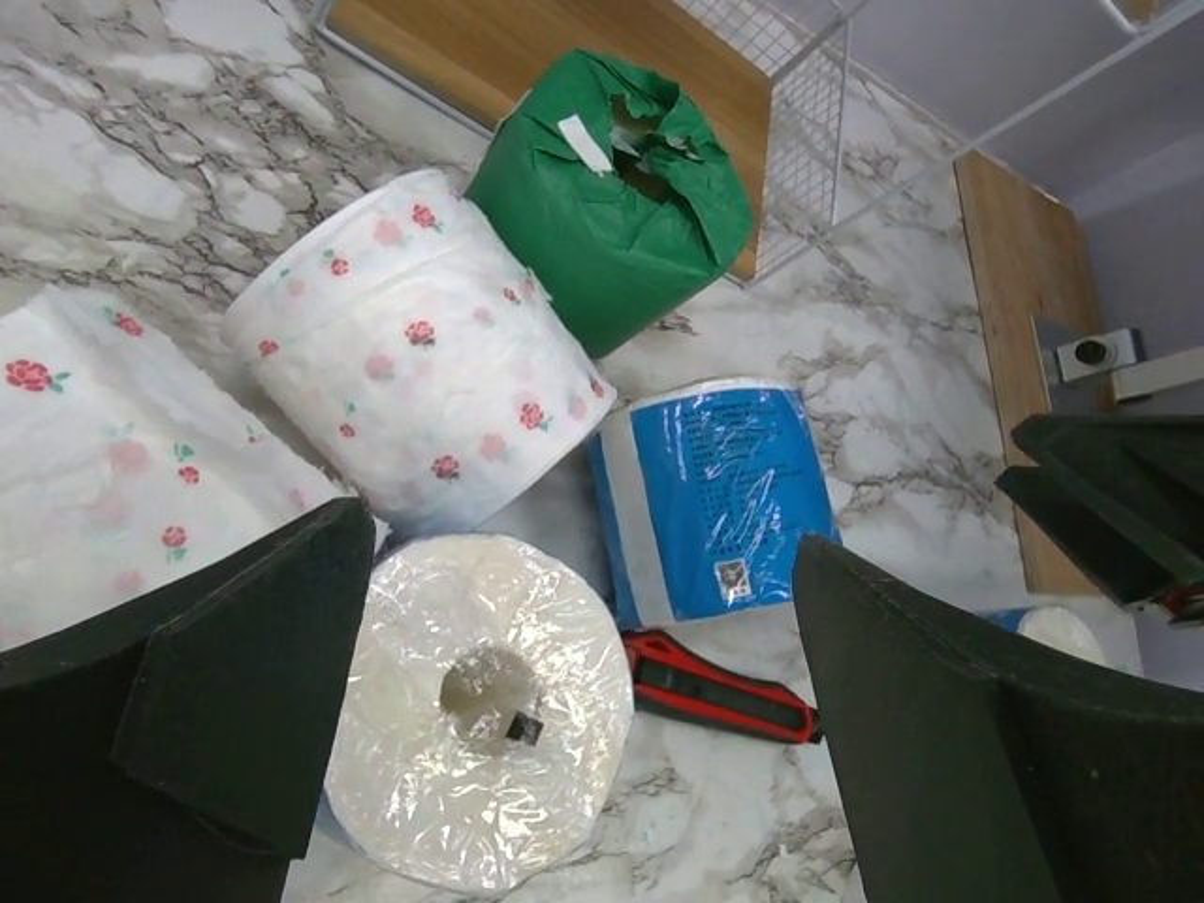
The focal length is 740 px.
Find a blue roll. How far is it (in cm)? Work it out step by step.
Pixel: (708, 478)
Edge pixels: (691, 386), (734, 610)
Apparent size = √((734 - 691)² + (610 - 386)²) = 228 px
True size ≈ 9.8 cm
Distance from the camera = focal length · true size / apparent size = 740 · 9.8 / 228 = 31.8 cm
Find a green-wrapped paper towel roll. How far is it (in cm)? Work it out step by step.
Pixel: (608, 187)
Edge pixels: (533, 86), (691, 295)
Apparent size = √((691 - 533)² + (295 - 86)²) = 262 px
True size ≈ 10.7 cm
Distance from the camera = focal length · true size / apparent size = 740 · 10.7 / 262 = 30.2 cm
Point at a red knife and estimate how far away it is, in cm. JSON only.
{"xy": [680, 685], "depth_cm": 37.9}
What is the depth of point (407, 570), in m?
0.229
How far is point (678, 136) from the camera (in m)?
0.314
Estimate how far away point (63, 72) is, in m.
0.304
